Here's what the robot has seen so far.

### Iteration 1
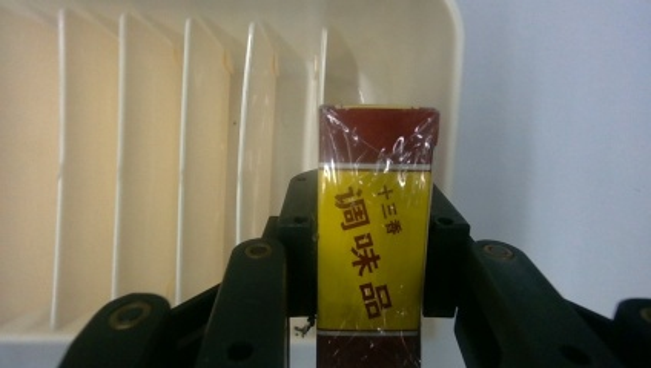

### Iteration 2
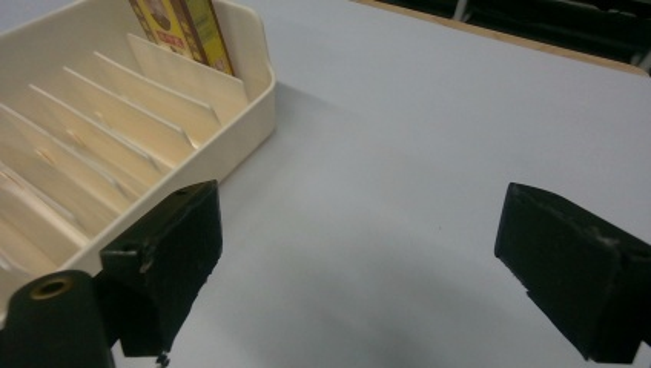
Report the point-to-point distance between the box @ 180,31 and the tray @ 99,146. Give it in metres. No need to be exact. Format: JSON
{"estimate_m": 0.11}
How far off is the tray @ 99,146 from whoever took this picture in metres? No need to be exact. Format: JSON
{"estimate_m": 0.25}
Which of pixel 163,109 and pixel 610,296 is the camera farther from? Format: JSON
{"estimate": "pixel 163,109"}
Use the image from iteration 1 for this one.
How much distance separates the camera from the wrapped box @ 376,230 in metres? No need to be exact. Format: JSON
{"estimate_m": 0.07}
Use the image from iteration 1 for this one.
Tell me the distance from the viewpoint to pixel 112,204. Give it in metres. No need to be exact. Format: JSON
{"estimate_m": 0.19}
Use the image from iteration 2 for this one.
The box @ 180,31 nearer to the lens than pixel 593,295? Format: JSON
{"estimate": false}
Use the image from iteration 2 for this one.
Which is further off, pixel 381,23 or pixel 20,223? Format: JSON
{"estimate": "pixel 381,23"}
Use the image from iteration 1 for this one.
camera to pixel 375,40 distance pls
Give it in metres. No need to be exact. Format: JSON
{"estimate_m": 0.19}
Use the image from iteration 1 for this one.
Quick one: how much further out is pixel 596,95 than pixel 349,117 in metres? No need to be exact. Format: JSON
{"estimate_m": 0.13}
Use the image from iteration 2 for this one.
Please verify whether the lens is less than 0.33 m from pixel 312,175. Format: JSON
{"estimate": true}
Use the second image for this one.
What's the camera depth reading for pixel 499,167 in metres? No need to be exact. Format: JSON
{"estimate_m": 0.26}
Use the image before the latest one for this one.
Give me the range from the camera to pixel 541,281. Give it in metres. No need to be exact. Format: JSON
{"estimate_m": 0.06}
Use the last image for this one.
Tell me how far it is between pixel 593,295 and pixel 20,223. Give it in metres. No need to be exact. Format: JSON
{"estimate_m": 0.30}
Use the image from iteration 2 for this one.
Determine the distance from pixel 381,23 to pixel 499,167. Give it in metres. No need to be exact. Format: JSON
{"estimate_m": 0.23}
